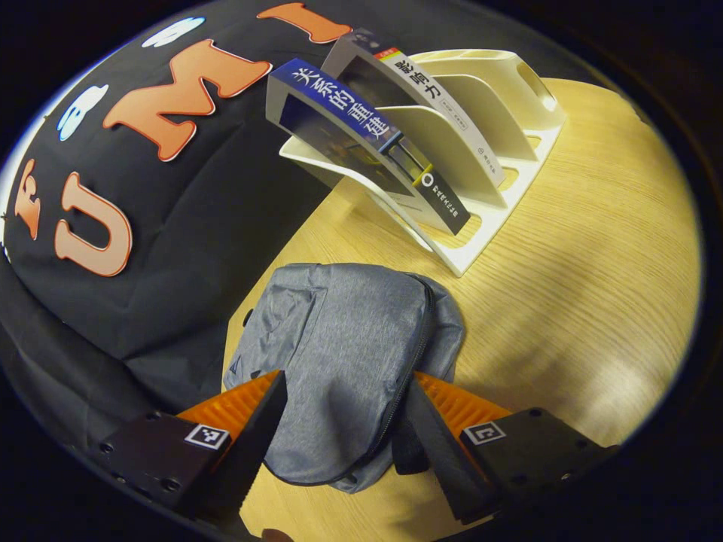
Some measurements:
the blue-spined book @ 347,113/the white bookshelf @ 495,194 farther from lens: white bookshelf
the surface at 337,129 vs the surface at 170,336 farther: surface at 170,336
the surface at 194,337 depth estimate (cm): 65.6
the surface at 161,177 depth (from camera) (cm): 38.9
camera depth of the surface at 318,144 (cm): 24.9
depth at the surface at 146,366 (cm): 54.2
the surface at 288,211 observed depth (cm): 62.0
